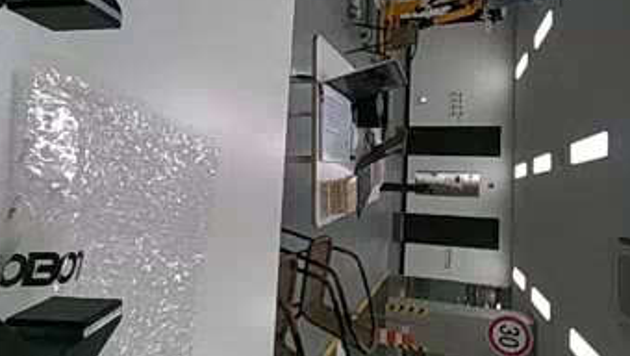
Checking: how far is pixel 291,266 from my camera right now?
=> The depth is 1.79 m.
Compute the depth of pixel 436,325 in camera coordinates.
=> Approximately 7.46 m.
is pixel 334,178 behind pixel 501,325 depth-wise
(Y/N)
=> N
Along the viewing direction, how far away is pixel 45,236?
=> Looks like 0.27 m.
Who's closer to the camera, pixel 553,199 or pixel 573,130?
=> I'd say pixel 573,130.
distance from pixel 501,325 to pixel 45,236?
=> Somewhere around 4.86 m.
